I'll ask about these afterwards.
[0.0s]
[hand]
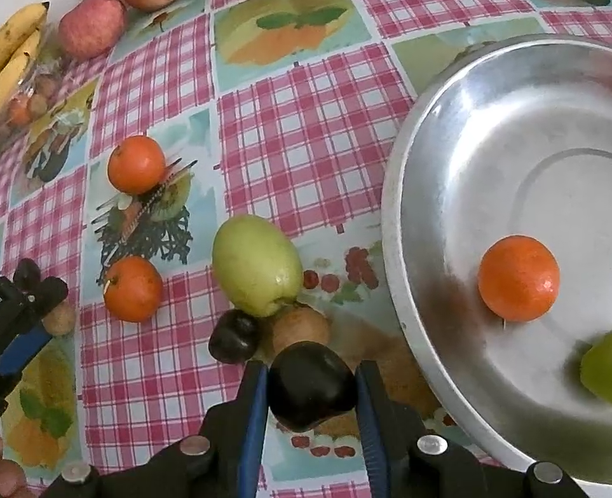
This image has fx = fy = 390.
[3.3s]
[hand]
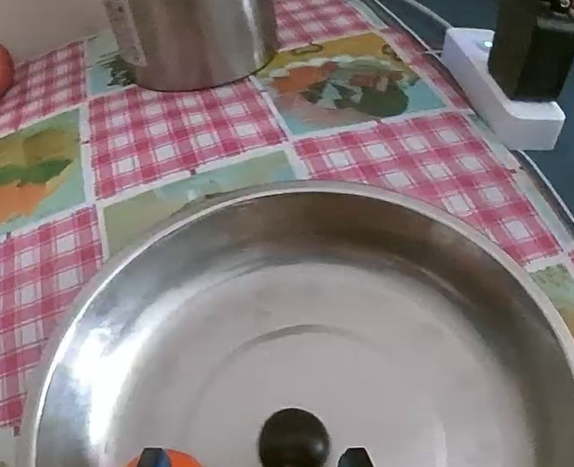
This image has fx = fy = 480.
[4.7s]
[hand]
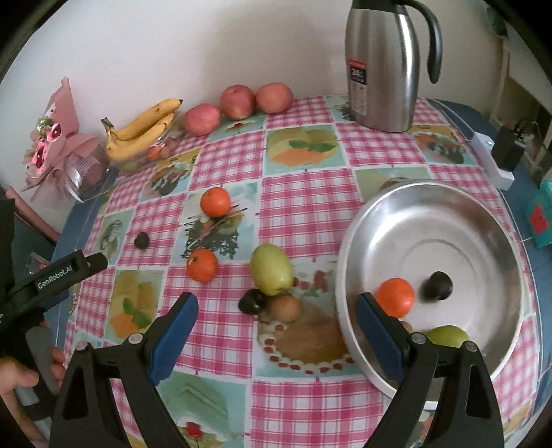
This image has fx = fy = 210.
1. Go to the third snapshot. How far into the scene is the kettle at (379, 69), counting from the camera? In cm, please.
~20.6cm
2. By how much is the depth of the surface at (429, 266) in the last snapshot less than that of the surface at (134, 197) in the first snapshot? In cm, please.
7.4cm
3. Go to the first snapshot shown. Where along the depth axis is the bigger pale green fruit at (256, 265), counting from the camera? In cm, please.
~16.7cm
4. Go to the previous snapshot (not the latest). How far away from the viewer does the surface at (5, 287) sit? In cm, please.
~24.2cm
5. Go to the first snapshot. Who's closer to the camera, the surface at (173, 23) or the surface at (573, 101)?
the surface at (573, 101)
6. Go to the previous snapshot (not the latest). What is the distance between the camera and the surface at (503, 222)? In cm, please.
~25.4cm
